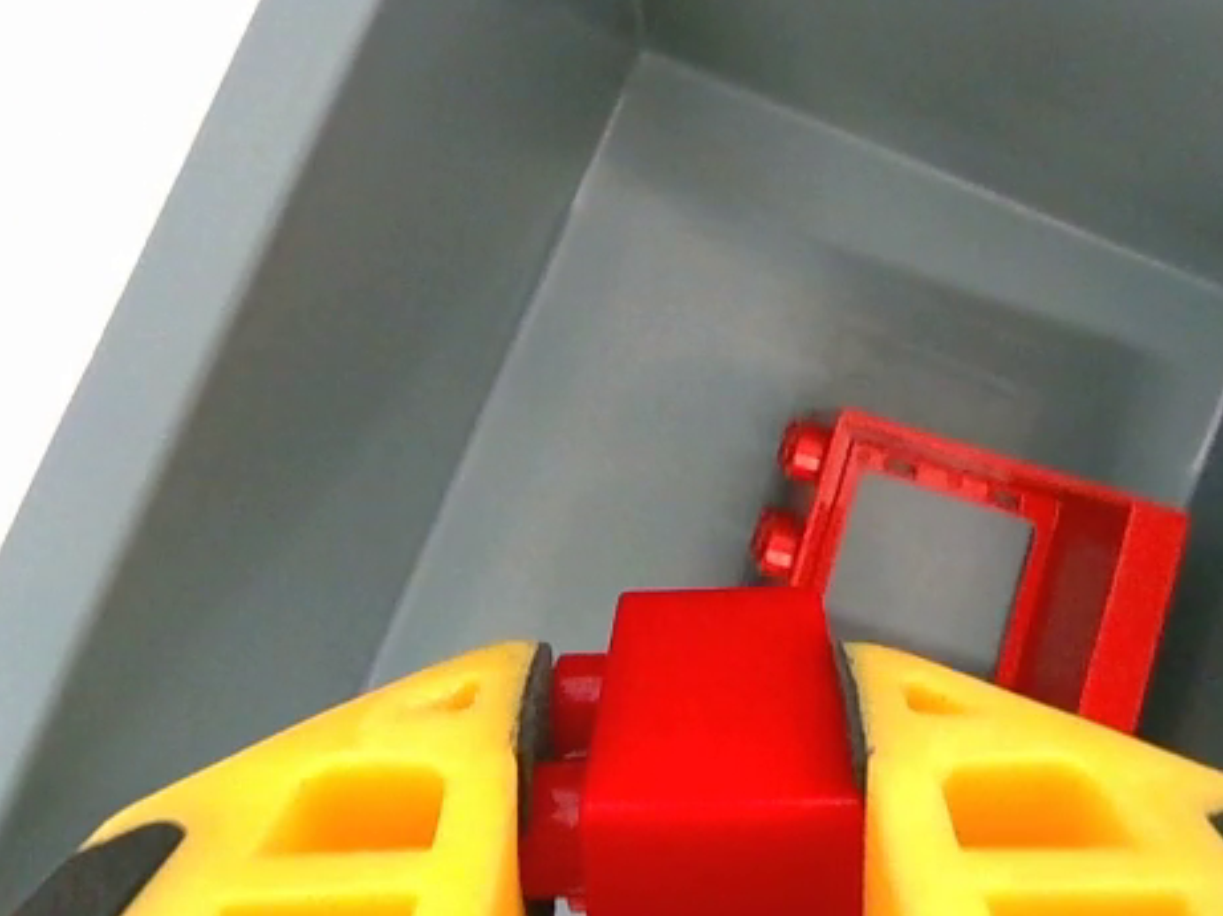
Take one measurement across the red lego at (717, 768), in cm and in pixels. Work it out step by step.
Actual size ≈ 2.1 cm
Endpoints: (534, 768), (858, 768)
Size in the image = 858 − 534 = 324 px
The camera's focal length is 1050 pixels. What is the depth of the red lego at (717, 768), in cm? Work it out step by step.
Depth = focal length × actual size / size in the image = 1050 × 2.1 / 324 = 6.8 cm
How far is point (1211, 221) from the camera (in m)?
0.17
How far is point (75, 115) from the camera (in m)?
0.20
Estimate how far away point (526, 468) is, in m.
0.20
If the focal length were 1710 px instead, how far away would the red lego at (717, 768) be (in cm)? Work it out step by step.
Depth = focal length × actual size / size in the image = 1710 × 2.1 / 324 = 11.1 cm
